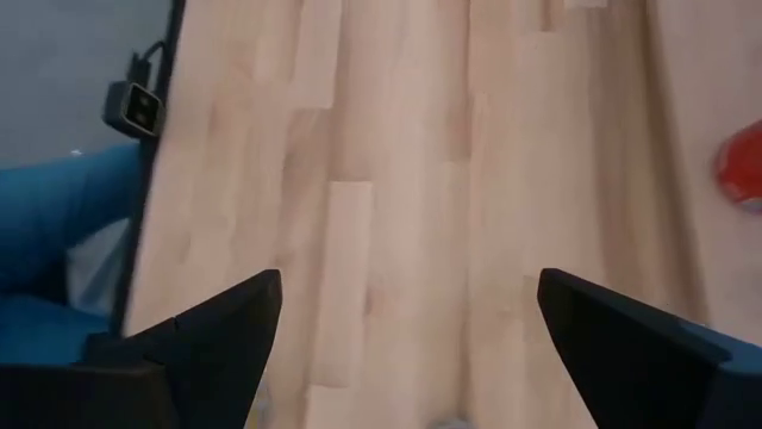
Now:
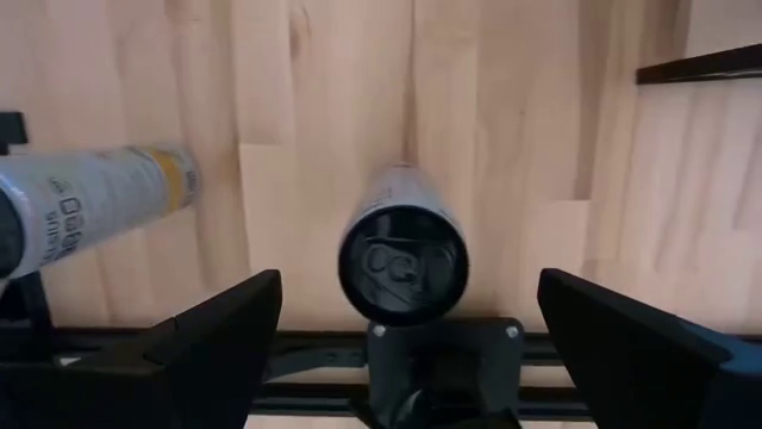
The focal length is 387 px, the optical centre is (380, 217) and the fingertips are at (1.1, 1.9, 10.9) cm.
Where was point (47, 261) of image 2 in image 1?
out of view
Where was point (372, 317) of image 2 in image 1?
out of view
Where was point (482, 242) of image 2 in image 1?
out of view
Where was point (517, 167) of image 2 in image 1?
out of view
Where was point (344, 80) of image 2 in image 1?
[407, 340]
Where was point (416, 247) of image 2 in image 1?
out of view
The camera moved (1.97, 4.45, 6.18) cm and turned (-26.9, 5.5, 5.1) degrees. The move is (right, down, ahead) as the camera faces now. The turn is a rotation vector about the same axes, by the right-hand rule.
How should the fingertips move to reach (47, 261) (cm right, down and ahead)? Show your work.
In image 1: out of view, so can't triangulate
Depth by eye ≈ 18.0 cm
Right of the camera ≈ -15.7 cm
Down from the camera ≈ 2.1 cm
From the fingertips = (right, down, depth) - fingertips = (-15.7, 2.1, 18.0) - (1.1, 1.9, 10.9) = (-16.8, 0.2, 7.1) cm
Between the fingers? no
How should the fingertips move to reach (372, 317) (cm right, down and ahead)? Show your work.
In image 1: out of view, so can't triangulate
Depth by eye ≈ 16.3 cm
Right of the camera = (x - centre x) * depth / focal length = (372 - 380) * 16.3 / 387 = -0.3 cm
Down from the camera = (y - centre y) * depth / focal length = (317 - 217) * 16.3 / 387 = 4.2 cm
From the fingertips = (right, down, depth) - fingertips = (-0.3, 4.2, 16.3) - (1.1, 1.9, 10.9) = (-1.4, 2.3, 5.4) cm
Between the fingers? no
